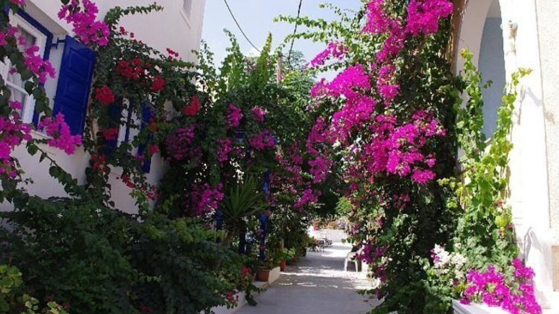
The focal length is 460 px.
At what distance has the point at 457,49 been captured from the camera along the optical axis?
514cm

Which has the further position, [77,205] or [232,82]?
[232,82]

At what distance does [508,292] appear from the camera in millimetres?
3172

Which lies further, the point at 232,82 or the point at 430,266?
the point at 232,82

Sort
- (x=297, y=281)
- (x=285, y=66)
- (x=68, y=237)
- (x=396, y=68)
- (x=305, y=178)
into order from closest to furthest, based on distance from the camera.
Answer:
(x=68, y=237) < (x=396, y=68) < (x=305, y=178) < (x=297, y=281) < (x=285, y=66)

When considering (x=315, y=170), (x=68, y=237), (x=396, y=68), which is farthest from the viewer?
(x=315, y=170)

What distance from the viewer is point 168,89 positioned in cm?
502

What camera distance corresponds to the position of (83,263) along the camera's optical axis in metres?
2.98

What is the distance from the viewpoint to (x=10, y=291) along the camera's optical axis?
102 inches

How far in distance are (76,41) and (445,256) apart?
13.1 feet

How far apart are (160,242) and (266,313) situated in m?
3.52

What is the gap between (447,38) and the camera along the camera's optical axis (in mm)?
5352

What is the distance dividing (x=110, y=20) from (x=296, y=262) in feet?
43.2

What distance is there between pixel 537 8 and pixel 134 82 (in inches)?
144

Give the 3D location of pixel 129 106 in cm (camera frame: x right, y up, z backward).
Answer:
(-162, 55, -499)

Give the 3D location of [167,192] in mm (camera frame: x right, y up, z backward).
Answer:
(-1554, -488, -6414)

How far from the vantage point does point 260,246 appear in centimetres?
947

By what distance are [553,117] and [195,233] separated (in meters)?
2.84

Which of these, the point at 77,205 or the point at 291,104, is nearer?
the point at 77,205

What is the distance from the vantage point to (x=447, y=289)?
4.15m

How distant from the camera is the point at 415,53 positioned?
5055mm

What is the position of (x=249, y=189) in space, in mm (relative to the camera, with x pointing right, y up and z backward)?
(-437, -477, -6684)

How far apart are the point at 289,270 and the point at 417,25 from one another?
34.3 feet
